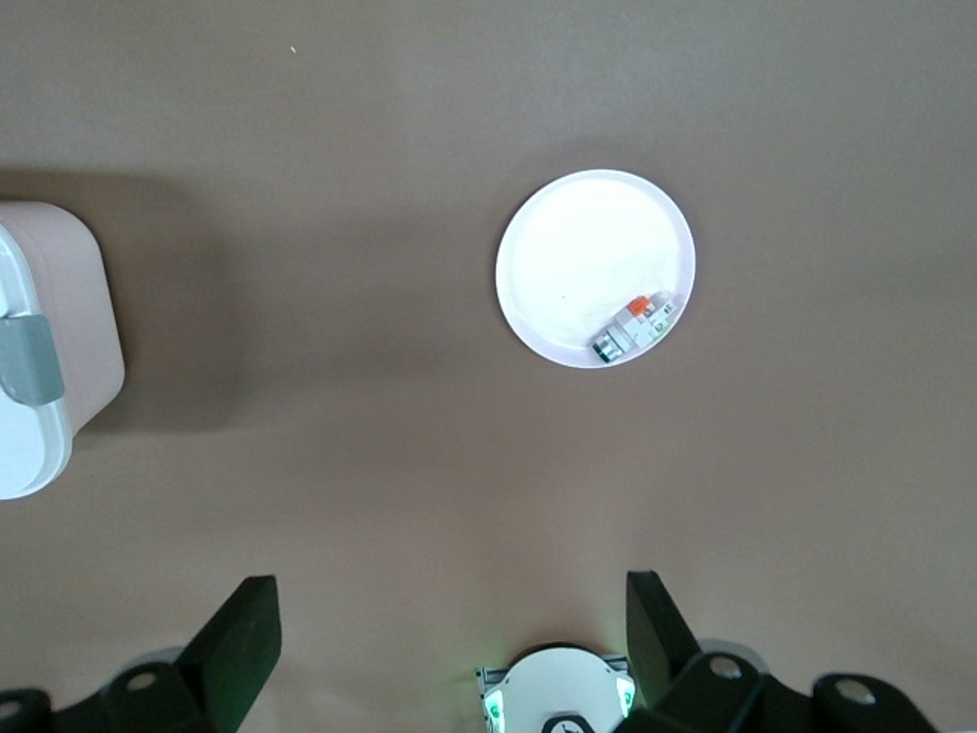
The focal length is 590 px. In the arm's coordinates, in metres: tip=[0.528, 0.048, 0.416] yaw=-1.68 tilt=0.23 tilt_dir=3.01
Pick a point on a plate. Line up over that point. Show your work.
Plate: at (599, 240)
Going straight down, the gripper lands at: (478, 278)
Gap right in the picture: about 0.113 m
Gap up in the picture: about 0.036 m
Picture right, in the arm's axes = (cos(yaw), sin(yaw)) = (cos(-1.68), sin(-1.68)) = (-0.109, -0.994)
Picture up, in the arm's axes = (-sin(yaw), cos(yaw)) = (0.994, -0.109)
Move = gap right * picture right + gap up * picture up = 0.113 * (-0.109, -0.994) + 0.036 * (0.994, -0.109) = (0.023, -0.116) m
Target = tip + move = (0.528, 0.048) + (0.023, -0.116) = (0.551, -0.068) m
Length of the move = sqrt(0.023^2 + (-0.116)^2) = 0.118 m
Lined up before the move (within 0.02 m)? 0.118 >= 0.02, so no
